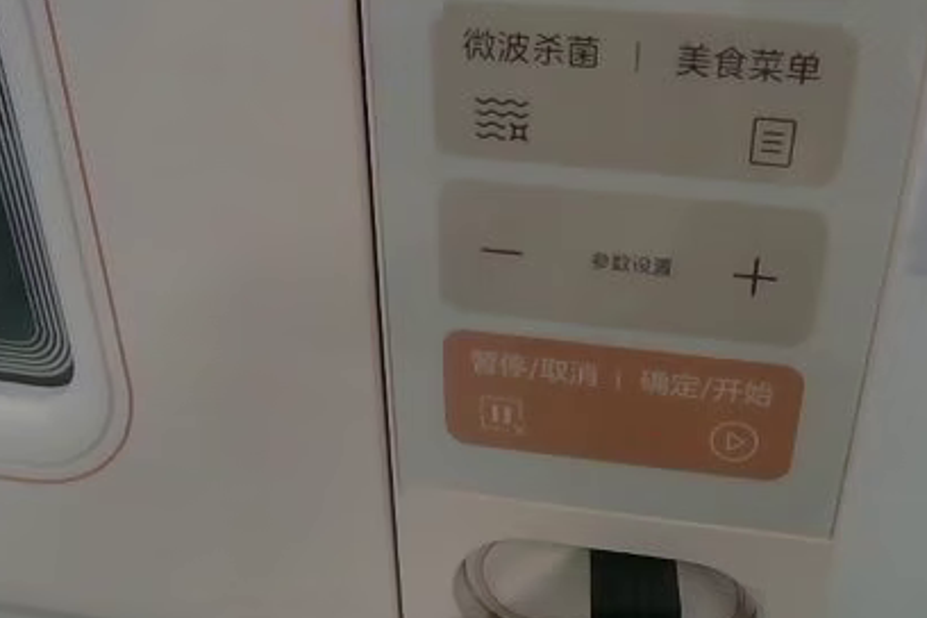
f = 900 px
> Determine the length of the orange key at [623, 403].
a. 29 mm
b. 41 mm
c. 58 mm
c.
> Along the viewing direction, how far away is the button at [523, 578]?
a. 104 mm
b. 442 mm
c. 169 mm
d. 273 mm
c.
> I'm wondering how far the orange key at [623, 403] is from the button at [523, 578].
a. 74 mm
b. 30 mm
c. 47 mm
c.
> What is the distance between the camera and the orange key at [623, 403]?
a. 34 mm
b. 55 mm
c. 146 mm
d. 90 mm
c.
